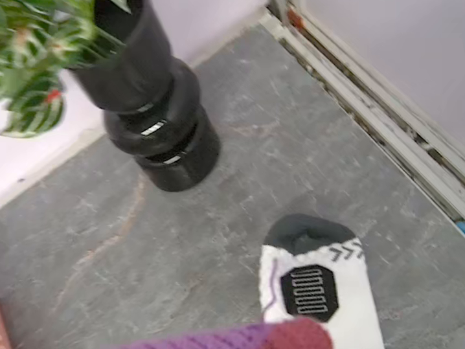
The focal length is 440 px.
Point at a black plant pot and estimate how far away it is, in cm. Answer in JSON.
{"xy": [144, 87], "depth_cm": 36.9}
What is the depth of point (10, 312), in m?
0.509
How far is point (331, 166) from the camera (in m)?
0.426
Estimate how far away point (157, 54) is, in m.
0.358
